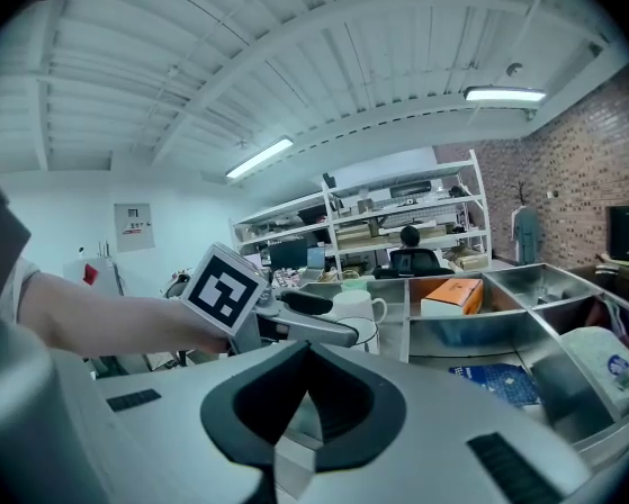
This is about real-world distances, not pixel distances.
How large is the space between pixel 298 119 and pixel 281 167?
3.844 ft

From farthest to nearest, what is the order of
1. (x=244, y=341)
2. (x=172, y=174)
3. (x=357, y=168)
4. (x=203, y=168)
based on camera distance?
(x=357, y=168), (x=203, y=168), (x=172, y=174), (x=244, y=341)

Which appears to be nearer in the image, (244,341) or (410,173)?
(244,341)

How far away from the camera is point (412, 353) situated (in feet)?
0.814

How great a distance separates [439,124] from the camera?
1950 millimetres

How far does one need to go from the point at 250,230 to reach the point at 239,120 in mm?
1802

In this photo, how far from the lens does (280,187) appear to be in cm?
337.4

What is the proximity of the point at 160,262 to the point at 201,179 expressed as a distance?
167.8cm

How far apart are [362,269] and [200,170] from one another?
128.27 inches

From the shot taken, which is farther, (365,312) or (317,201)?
(317,201)

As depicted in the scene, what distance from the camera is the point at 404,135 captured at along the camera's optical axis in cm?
222.4

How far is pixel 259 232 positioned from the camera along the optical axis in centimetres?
321.3

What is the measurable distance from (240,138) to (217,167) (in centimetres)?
90.1

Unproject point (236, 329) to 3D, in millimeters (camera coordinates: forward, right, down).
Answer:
(139, -72, 71)

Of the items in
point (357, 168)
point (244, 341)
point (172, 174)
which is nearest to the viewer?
point (244, 341)

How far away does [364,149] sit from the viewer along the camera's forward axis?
99.29 inches

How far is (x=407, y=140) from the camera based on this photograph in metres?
2.237

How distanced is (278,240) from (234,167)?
1768 millimetres

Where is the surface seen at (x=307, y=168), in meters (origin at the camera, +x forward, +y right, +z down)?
(2.938, -0.119, -1.541)

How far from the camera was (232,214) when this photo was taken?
3.191 m

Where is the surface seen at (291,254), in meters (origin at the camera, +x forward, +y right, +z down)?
(2.200, -0.296, 0.036)

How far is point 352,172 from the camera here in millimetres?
4907

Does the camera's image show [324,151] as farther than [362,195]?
Yes
